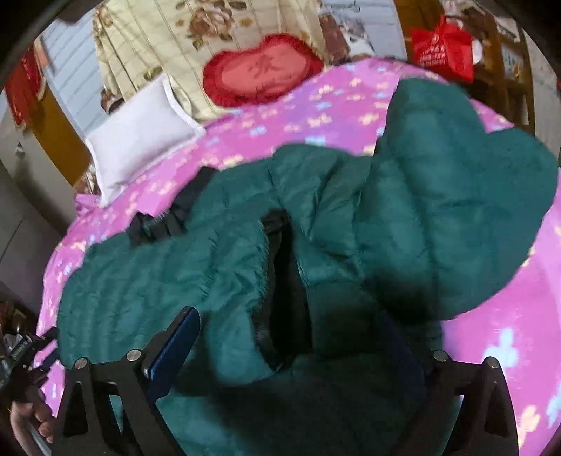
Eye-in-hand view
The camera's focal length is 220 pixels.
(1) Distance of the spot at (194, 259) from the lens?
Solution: ~6 inches
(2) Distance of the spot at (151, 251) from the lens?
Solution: ~7 inches
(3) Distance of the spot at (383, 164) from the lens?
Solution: ~5 inches
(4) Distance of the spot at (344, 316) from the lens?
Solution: ~5 inches
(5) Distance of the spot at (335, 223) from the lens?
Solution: ~6 inches
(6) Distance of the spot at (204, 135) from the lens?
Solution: ~21 inches
